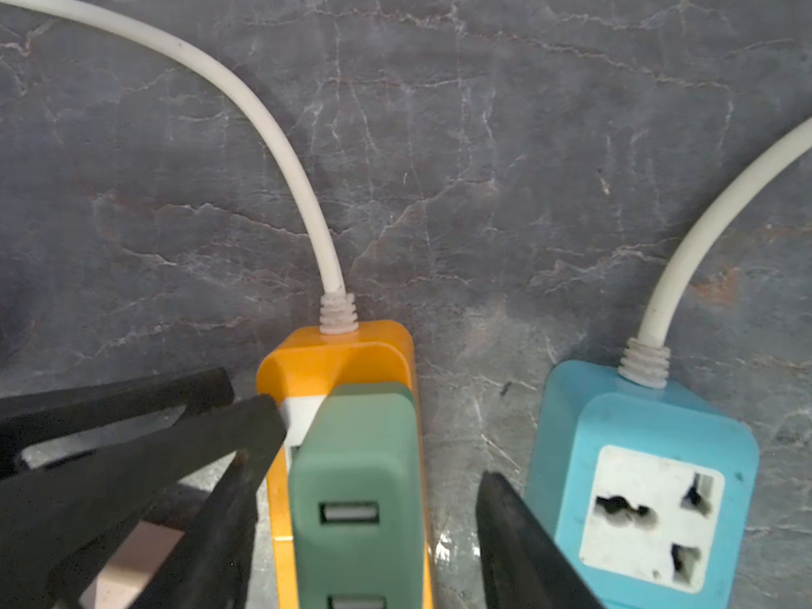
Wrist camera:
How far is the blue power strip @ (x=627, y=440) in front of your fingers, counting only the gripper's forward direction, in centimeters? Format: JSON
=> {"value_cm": 2.6}
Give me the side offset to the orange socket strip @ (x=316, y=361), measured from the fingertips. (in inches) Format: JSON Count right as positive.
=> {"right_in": -0.5}
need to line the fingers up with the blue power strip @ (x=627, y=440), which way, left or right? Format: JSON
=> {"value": "right"}
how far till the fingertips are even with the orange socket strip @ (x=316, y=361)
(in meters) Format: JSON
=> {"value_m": 0.045}
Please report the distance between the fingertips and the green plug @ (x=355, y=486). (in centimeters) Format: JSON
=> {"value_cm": 0.7}
